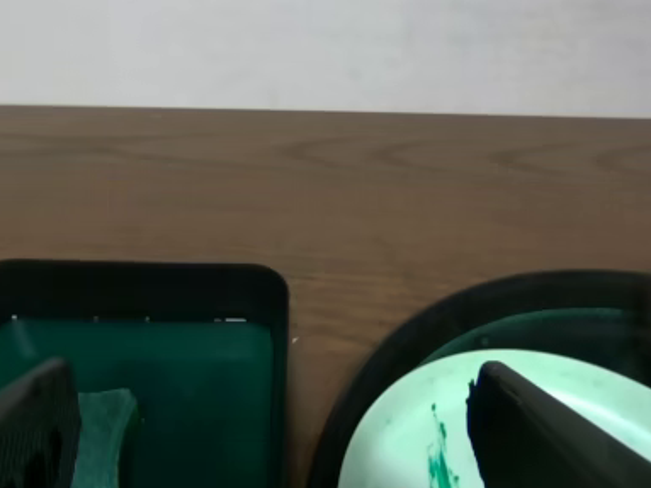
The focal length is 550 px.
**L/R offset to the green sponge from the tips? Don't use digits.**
Eight centimetres to the left.

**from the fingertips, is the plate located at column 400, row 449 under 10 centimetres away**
No.

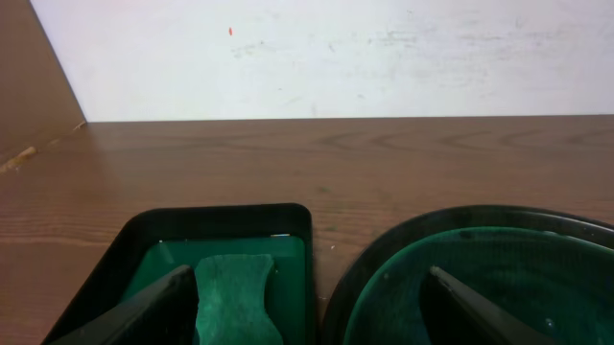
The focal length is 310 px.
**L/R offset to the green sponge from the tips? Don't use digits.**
Six centimetres to the left.

